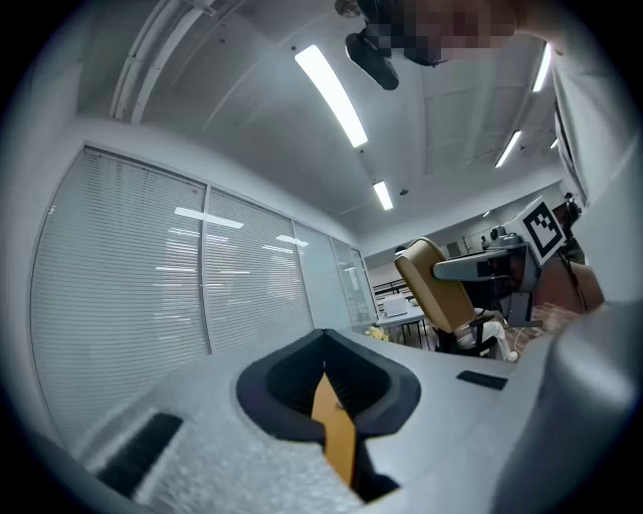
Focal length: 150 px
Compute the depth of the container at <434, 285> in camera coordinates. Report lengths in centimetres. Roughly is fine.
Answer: 19 cm
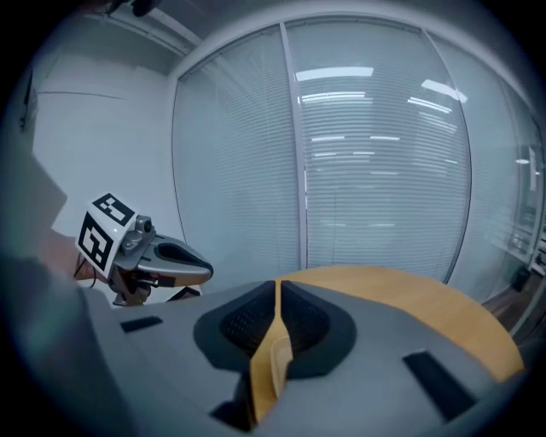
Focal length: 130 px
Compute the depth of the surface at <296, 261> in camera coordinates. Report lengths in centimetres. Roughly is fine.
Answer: 74 cm
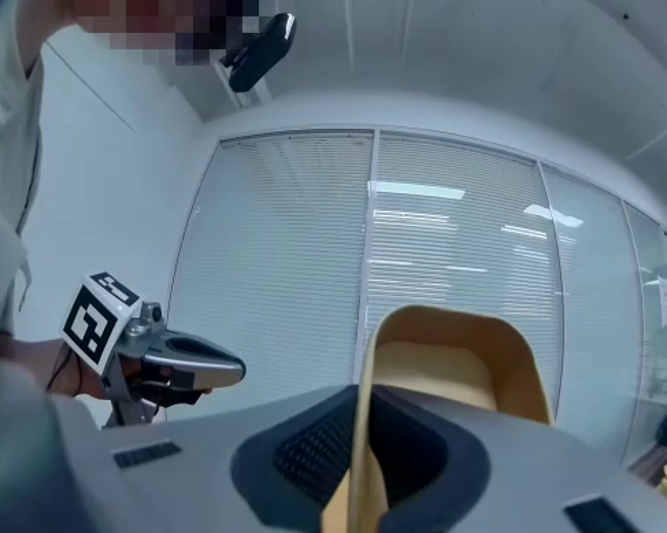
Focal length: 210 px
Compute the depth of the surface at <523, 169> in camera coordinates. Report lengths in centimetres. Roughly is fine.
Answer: 88 cm
